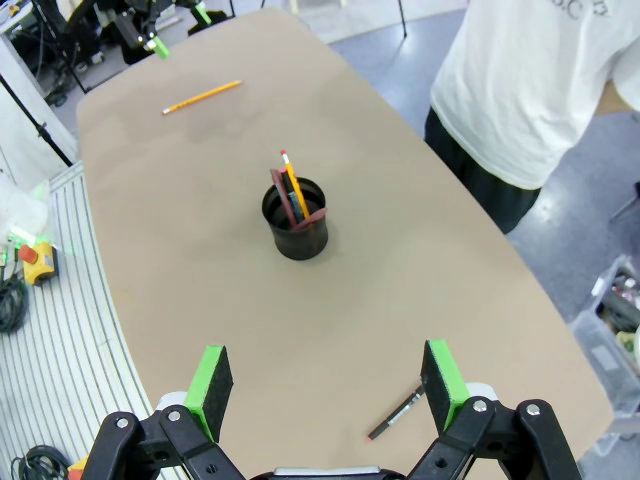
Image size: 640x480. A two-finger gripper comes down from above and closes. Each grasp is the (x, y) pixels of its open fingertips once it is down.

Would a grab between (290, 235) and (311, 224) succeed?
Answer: No

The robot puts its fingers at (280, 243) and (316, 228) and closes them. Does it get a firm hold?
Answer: No

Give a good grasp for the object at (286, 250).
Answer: [[270, 241], [331, 218]]

